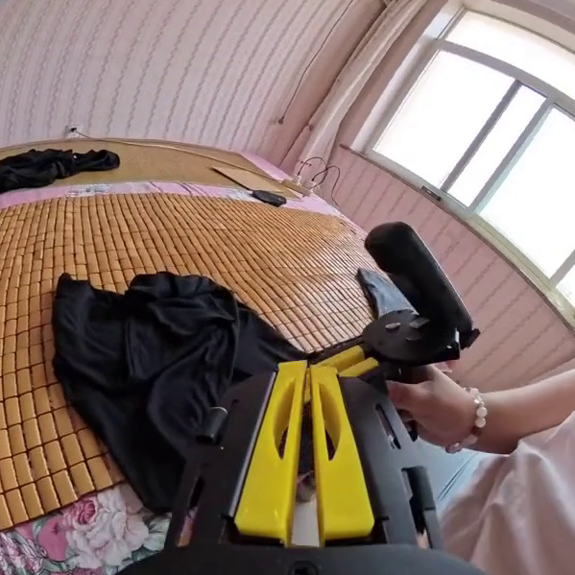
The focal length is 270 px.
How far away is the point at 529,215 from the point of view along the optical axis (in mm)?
1474

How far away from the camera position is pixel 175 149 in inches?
59.24

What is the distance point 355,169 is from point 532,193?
1.38 metres

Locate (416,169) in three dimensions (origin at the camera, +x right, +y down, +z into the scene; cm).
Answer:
(99.9, -101.8, 200.9)

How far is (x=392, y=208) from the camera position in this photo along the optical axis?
198.9cm

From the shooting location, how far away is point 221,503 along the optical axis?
0.05 metres

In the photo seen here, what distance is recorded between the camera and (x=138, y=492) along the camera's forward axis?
21.3 cm

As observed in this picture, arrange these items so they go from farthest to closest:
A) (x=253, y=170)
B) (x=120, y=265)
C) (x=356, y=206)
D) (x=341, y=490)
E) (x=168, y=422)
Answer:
(x=356, y=206) > (x=253, y=170) > (x=120, y=265) > (x=168, y=422) > (x=341, y=490)

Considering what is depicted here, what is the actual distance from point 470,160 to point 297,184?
4.404 ft

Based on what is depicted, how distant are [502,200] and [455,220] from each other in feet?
1.47

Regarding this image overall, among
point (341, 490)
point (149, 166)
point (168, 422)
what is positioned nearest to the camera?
point (341, 490)

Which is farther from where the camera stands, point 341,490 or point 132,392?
point 132,392

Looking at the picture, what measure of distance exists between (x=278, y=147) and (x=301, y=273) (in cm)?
192.0

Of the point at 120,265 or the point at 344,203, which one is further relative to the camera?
the point at 344,203

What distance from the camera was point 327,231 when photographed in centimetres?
122.7

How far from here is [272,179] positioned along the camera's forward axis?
1.64 meters

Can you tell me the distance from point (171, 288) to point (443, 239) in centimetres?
186.3

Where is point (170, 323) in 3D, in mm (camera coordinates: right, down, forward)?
(-184, 49, 403)

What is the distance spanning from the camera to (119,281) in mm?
479

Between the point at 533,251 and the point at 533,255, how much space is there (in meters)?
0.03

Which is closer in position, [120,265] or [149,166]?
[120,265]

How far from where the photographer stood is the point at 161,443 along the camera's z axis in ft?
0.89

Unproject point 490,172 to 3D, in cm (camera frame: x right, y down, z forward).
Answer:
(142.9, -96.1, 161.5)
